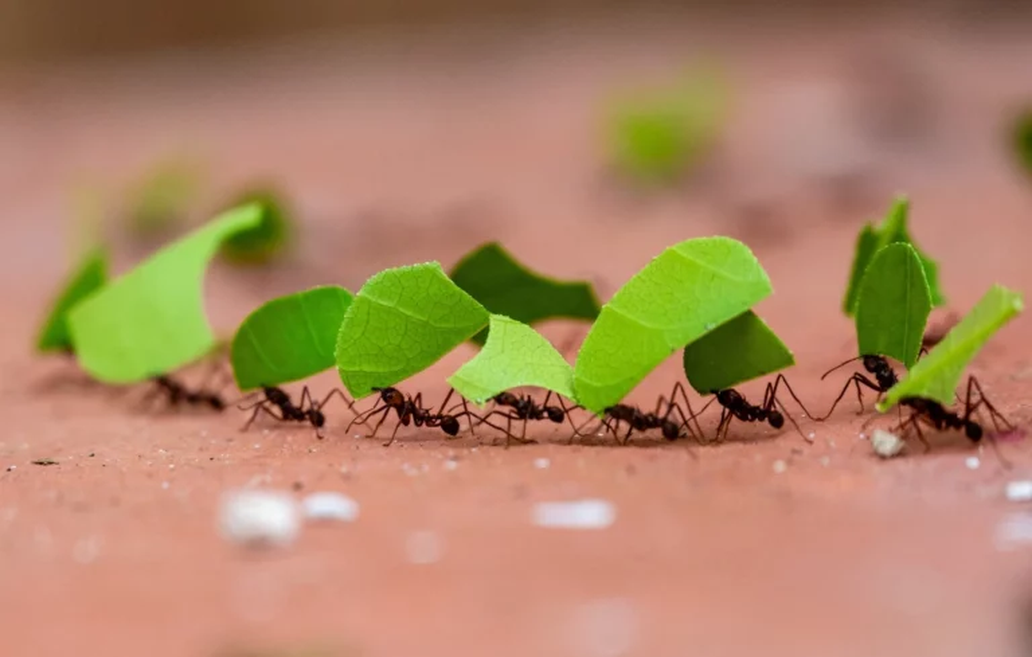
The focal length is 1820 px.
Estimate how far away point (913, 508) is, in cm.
9.9
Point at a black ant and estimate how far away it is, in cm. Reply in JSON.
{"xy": [411, 413], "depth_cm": 12.3}
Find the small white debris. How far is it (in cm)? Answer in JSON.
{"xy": [575, 515], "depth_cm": 9.8}
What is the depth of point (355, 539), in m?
0.10
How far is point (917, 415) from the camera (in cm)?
11.1
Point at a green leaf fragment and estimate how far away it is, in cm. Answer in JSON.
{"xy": [153, 309], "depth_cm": 14.0}
